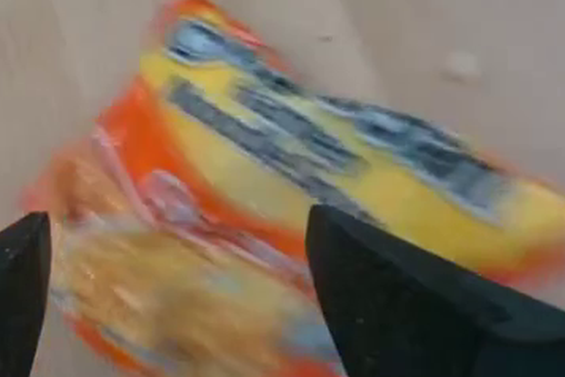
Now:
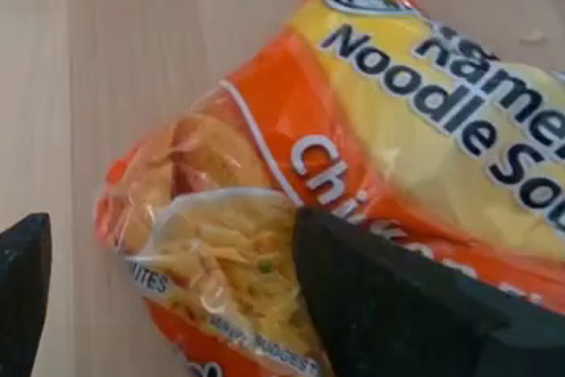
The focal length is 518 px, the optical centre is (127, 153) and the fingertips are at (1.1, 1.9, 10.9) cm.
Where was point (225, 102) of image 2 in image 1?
[97, 148]
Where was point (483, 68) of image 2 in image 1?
[275, 107]
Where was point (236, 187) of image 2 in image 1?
[117, 222]
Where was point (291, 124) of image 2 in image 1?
[149, 166]
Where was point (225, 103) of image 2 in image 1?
[97, 150]
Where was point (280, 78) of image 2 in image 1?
[135, 124]
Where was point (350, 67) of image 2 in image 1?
[185, 115]
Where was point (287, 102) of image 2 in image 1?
[143, 146]
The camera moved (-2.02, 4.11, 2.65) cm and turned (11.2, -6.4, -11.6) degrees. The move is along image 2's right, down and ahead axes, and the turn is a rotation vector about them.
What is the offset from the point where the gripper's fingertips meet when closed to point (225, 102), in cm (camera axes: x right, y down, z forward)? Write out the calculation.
Same point in image 1: (97, 148)
Lens distortion: small
With the camera's turn undone = (97, 148) rotated by (-11.2, 6.4, 11.6) degrees = (146, 250)
Shift in y = 250 - 102 = 148 px
Pixels from centre = 250 - 153 = 97 px
Depth = (focal length × move down - pixels from centre × move ahead) / shift = (518 × 4.11 - 97 × 2.65) / 148 = (2128.98 - 257.05) / 148 = 1871.93 / 148 = 12.6 cm
Right of the camera = (x - centre x) × depth / focal length = (225 - 127) × 12.6 / 518 = 2.4 cm
Down from the camera = (y - centre y) × depth / focal length = (102 - 153) × 12.6 / 518 = -1.2 cm
Offset = (right, down, depth) - fingertips = (2.4, -1.2, 12.6) - (1.1, 1.9, 10.9) = (1.3, -3.1, 1.7) cm
Is that point where the fingertips would close? no
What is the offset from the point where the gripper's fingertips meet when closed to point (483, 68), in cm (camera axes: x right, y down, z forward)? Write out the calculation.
Same point in image 1: (275, 107)
Lens distortion: small
With the camera's turn undone = (275, 107) rotated by (-11.2, 6.4, 11.6) degrees = (337, 247)
Shift in y = 247 - 68 = 179 px
Pixels from centre = 247 - 153 = 94 px
Depth = (focal length × move down - pixels from centre × move ahead) / shift = (518 × 4.11 - 94 × 2.65) / 179 = (2128.98 - 249.1) / 179 = 1879.88 / 179 = 10.5 cm
Right of the camera = (x - centre x) × depth / focal length = (483 - 127) × 10.5 / 518 = 7.2 cm
Down from the camera = (y - centre y) × depth / focal length = (68 - 153) × 10.5 / 518 = -1.7 cm
Offset = (right, down, depth) - fingertips = (7.2, -1.7, 10.5) - (1.1, 1.9, 10.9) = (6.1, -3.6, -0.4) cm
Is that point where the fingertips would close? no
